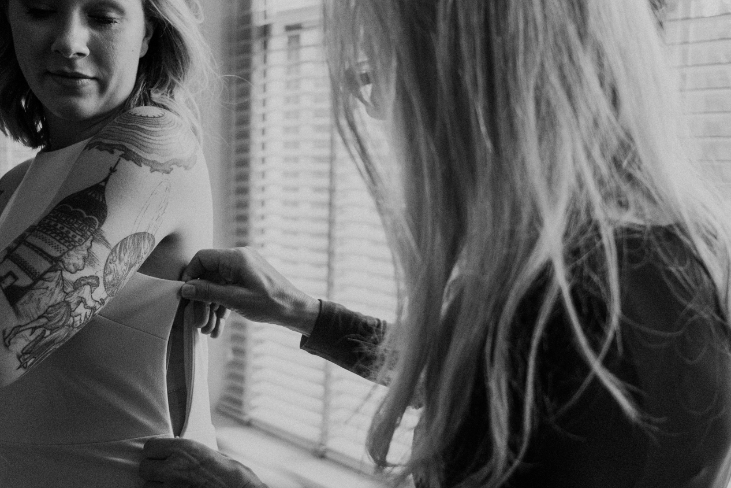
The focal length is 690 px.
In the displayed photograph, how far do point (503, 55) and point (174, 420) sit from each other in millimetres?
717

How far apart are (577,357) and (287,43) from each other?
195 cm

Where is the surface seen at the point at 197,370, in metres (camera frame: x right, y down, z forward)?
(-0.25, 0.19, 1.03)

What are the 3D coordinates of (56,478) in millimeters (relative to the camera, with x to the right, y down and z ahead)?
(-418, 317, 946)

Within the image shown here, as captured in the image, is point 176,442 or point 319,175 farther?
point 319,175

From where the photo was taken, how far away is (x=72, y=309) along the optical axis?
81 centimetres

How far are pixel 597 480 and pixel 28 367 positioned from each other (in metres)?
0.63

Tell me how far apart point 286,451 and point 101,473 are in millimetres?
1378

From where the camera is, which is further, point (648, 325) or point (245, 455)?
point (245, 455)

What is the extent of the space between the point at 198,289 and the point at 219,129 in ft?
5.03

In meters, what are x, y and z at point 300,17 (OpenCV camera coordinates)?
(-0.21, -0.73, 2.20)

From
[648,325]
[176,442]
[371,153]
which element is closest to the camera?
[648,325]

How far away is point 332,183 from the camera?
6.68ft

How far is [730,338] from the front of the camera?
62 cm

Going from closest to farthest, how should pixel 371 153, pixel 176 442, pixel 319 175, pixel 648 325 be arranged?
pixel 648 325
pixel 371 153
pixel 176 442
pixel 319 175

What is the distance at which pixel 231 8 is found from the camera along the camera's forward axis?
2434 mm

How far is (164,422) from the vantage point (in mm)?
964

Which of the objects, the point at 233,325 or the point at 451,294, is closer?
the point at 451,294

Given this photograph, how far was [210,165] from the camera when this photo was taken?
2420 millimetres

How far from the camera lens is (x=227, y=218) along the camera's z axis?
2.48m

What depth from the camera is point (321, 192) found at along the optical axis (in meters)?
2.21

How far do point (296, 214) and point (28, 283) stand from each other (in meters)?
1.45

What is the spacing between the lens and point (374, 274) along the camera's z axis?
6.42 ft
